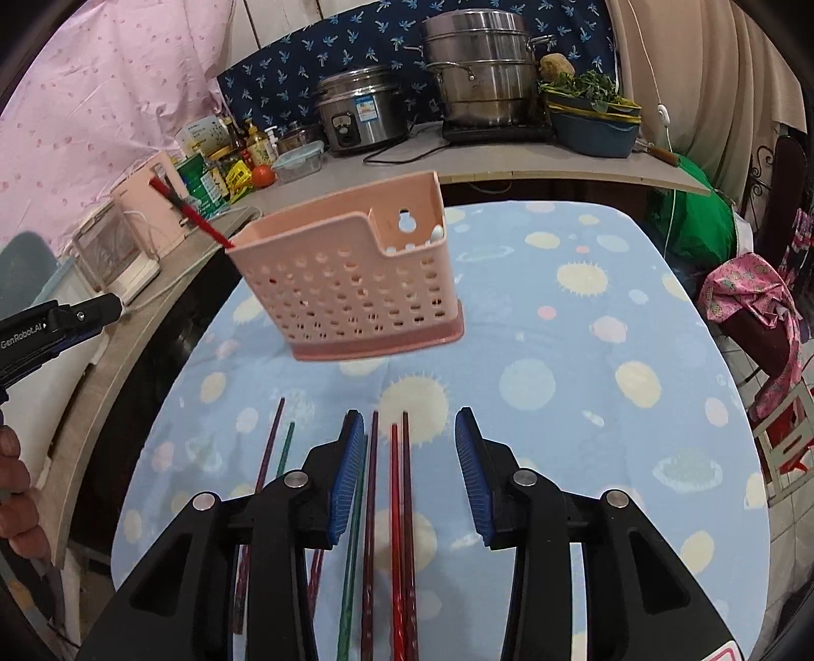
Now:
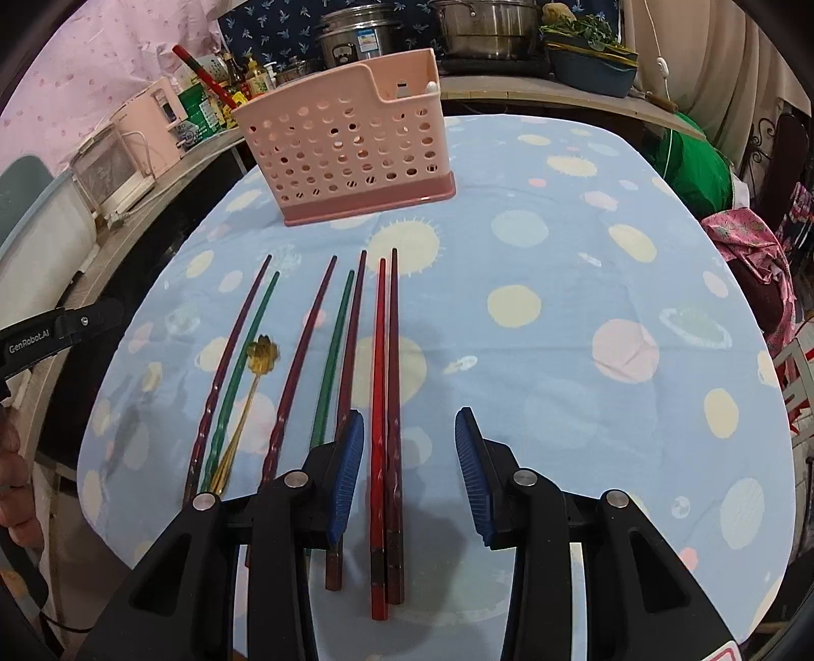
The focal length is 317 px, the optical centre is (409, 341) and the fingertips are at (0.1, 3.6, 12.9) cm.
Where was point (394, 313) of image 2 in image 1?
[407, 487]
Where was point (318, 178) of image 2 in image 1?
[324, 324]
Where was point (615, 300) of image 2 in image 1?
[613, 464]
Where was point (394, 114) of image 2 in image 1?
[397, 266]
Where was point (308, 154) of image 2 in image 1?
[311, 302]
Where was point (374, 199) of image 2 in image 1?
[383, 344]
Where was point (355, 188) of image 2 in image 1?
[362, 335]
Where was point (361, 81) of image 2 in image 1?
[361, 233]
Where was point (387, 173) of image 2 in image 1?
[394, 322]
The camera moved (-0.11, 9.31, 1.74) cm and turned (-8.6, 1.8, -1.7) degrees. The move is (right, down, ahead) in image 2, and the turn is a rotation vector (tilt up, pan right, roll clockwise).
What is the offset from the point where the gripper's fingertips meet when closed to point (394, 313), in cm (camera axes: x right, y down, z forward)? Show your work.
Match in image 1: (407, 487)
Lens distortion: too large to triangulate
Depth by eye ≈ 21.0 cm
Right of the camera = (x - centre x) · depth / focal length = (394 - 409) · 21.0 / 317 = -1.0 cm
Down from the camera = (y - centre y) · depth / focal length = (313 - 341) · 21.0 / 317 = -1.9 cm
From the fingertips = (right, down, depth) - fingertips = (-1.0, -1.9, 21.0) - (0.1, 3.6, 12.9) = (-1.1, -5.5, 8.1) cm
Between the fingers? no
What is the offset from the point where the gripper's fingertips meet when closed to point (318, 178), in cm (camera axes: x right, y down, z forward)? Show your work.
Match in image 1: (324, 324)
Lens distortion: too large to triangulate
Depth by eye ≈ 26.1 cm
Right of the camera ≈ -8.6 cm
Down from the camera ≈ -15.4 cm
From the fingertips = (right, down, depth) - fingertips = (-8.6, -15.4, 26.1) - (0.1, 3.6, 12.9) = (-8.7, -19.0, 13.2) cm
Between the fingers? no
